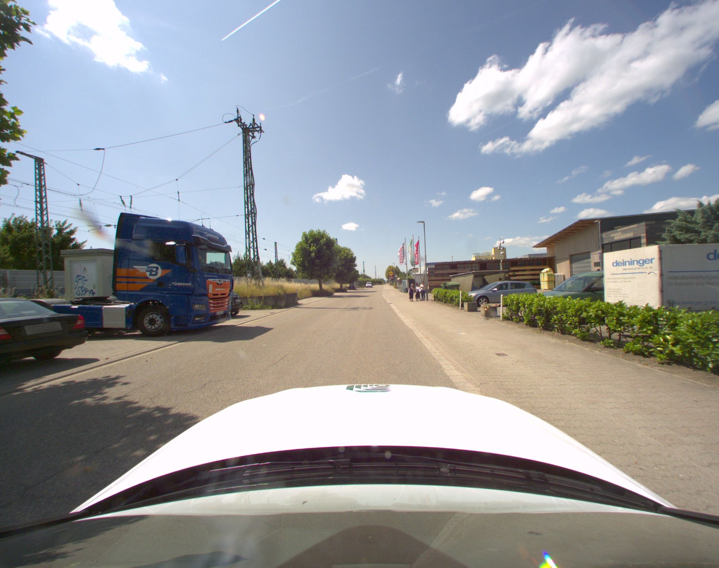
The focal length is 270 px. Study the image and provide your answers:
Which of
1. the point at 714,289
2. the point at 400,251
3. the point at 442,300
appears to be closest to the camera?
the point at 714,289

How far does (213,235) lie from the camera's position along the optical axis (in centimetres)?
981

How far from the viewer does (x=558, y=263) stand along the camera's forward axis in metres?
47.3

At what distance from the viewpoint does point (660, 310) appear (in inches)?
184

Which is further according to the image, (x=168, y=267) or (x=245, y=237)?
(x=245, y=237)

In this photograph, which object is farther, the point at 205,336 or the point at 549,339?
the point at 205,336

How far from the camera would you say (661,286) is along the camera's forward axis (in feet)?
18.6

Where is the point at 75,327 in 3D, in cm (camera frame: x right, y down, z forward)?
(-615, 94, 573)

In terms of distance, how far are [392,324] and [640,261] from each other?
6.95 metres

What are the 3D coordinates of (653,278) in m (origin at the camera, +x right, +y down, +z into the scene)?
(6.24, -0.08, 5.80)

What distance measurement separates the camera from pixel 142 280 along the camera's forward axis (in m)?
8.39

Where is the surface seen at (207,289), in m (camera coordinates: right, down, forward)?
(-5.19, 0.25, 8.91)

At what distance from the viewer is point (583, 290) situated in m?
8.75

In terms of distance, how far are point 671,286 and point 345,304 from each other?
17466 millimetres

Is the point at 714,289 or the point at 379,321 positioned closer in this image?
the point at 714,289

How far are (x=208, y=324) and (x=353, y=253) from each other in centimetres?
4716

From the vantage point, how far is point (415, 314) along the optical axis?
1301 cm

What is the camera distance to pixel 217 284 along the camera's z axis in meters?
9.46

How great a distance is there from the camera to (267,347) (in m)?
6.83

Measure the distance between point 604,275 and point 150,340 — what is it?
1266cm

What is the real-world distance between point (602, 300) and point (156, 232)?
12473mm

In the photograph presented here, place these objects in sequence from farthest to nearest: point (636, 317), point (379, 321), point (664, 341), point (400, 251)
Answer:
point (400, 251)
point (379, 321)
point (636, 317)
point (664, 341)

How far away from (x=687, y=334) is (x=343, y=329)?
763 cm
